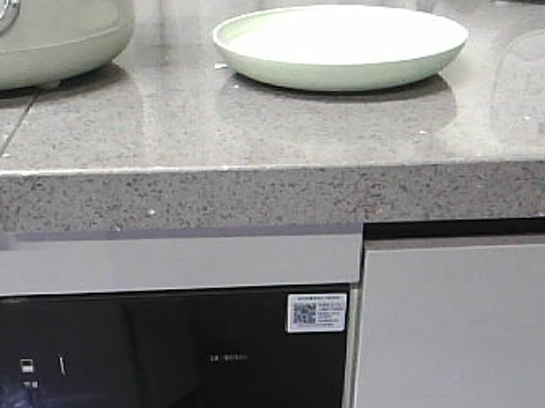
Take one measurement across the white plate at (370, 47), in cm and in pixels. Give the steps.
Real span ≈ 17.5 cm
Edge pixels: (218, 47), (461, 47)
Apparent span = 461 - 218 = 243 px
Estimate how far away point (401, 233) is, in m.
0.52
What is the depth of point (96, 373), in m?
0.56
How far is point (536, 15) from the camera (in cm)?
80.6
